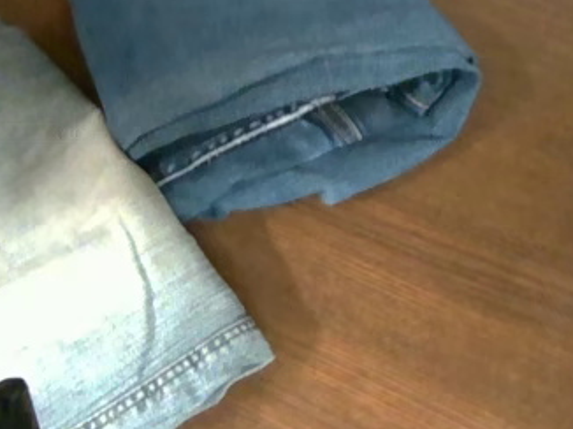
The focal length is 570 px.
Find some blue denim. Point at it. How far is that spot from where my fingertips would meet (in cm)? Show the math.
Where the fingertips would meet: at (311, 407), depth ≈ 9.5 cm
Blue denim: at (287, 78), depth ≈ 28.3 cm
Ahead = object depth - fingertip depth = 28.3 - 9.5 = 18.8 cm
Right of the fingertips ≈ -1.4 cm
Down from the fingertips ≈ -9.7 cm
Straight-line distance = sqrt(ahead^2 + right^2 + down^2) = sqrt(18.8^2 + (-1.4)^2 + (-9.7)^2) = 21.2 cm
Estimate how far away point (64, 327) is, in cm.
25.9
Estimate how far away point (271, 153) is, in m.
0.296
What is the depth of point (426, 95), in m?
0.314
